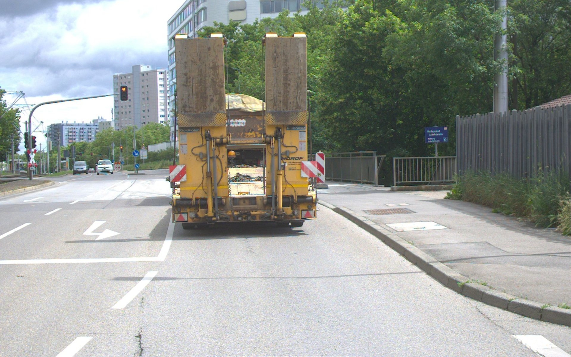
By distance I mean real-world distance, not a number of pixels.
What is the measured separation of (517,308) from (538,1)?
25.7 m

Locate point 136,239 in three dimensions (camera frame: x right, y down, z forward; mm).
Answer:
(-2565, 1121, 17778)

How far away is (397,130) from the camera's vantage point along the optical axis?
4082 centimetres

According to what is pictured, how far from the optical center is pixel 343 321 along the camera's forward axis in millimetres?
9270

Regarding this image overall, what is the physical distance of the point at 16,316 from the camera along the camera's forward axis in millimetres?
9514

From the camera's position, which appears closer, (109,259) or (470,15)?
(109,259)

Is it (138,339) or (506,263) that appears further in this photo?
(506,263)

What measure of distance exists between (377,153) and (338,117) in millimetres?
2167

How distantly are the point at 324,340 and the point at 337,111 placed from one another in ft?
109

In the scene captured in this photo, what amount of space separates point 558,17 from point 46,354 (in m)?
29.4

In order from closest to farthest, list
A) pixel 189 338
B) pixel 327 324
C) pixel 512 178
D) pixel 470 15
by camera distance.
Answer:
pixel 189 338 → pixel 327 324 → pixel 512 178 → pixel 470 15

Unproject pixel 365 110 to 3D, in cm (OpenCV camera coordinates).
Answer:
(330, -257, 4110)

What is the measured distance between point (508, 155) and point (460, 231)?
5.14 m

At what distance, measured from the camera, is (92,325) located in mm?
9041

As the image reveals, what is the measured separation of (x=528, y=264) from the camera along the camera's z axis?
473 inches

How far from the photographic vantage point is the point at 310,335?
8.53 metres

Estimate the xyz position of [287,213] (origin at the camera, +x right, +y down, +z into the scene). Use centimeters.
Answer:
(7, 64, 1724)

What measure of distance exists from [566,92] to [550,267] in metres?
25.9

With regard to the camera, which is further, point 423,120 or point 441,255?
point 423,120

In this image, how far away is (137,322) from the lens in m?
9.20

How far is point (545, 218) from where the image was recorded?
53.4 ft

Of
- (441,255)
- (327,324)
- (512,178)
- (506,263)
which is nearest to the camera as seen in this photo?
(327,324)

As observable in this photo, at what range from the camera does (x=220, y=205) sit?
1719 centimetres
